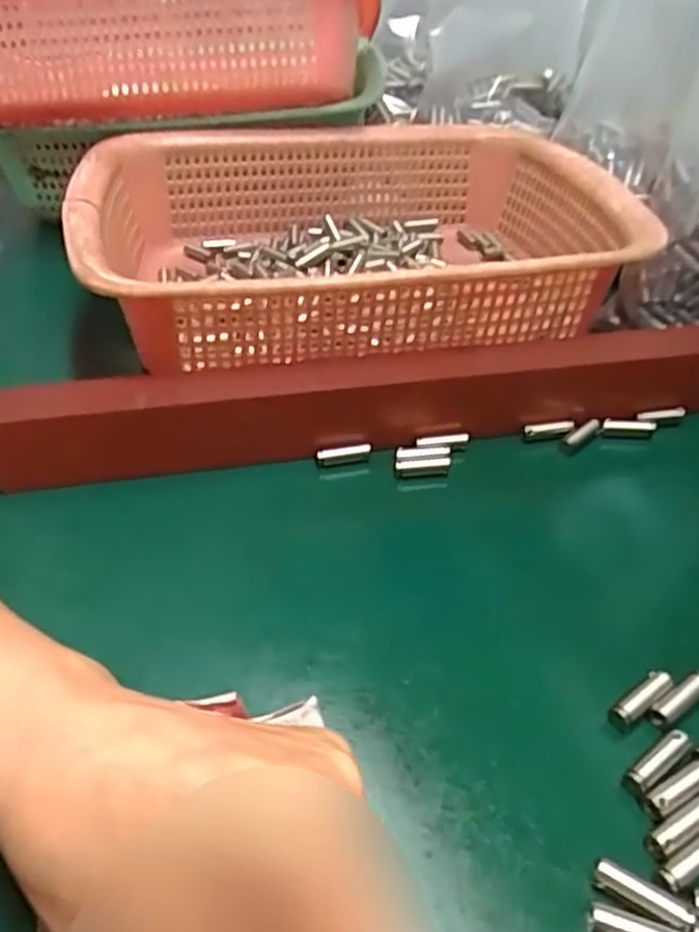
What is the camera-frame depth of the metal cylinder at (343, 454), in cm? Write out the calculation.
Edge pixels: (314, 459), (371, 452)
Actual size across the view ~ 2.6 cm
Size in the image = sqrt((371 - 314)**2 + (459 - 452)**2) = 57 px
Focal length ~ 730 px
Depth = focal length * actual size / size in the image = 730 * 2.6 / 57 = 33.3 cm
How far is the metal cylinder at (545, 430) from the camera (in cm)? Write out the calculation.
Edge pixels: (522, 434), (574, 428)
Actual size across the view ~ 2.6 cm
Size in the image = sqrt((574 - 522)**2 + (434 - 428)**2) = 52 px
Depth = focal length * actual size / size in the image = 730 * 2.6 / 52 = 36.5 cm
